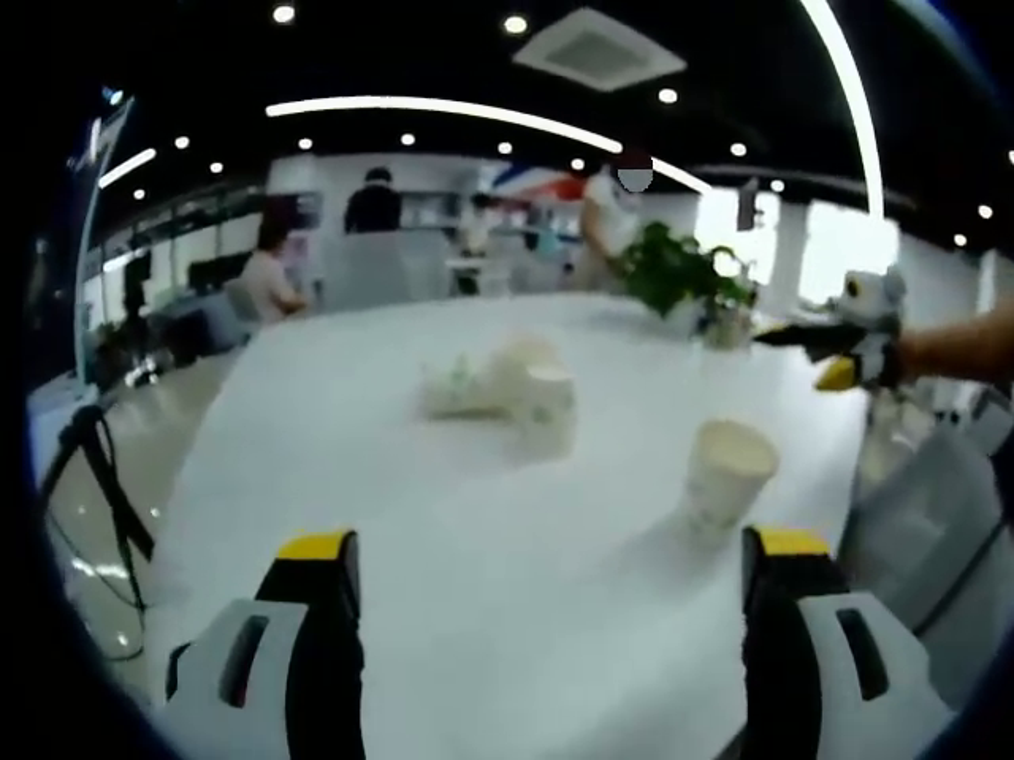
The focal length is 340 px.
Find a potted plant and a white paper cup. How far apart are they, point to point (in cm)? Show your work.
Potted plant: at (667, 273), depth ≈ 77.1 cm
White paper cup: at (547, 410), depth ≈ 32.3 cm
Gap across the image ≈ 44.1 cm
Depth gap = 77.1 - 32.3 = 44.8 cm
Total distance = √(gap across the image² + depth gap²) = √(44.1² + 44.8²) = 62.9 cm
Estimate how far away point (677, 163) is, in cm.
426.5
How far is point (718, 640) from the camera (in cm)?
15.2
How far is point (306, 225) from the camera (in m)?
2.141
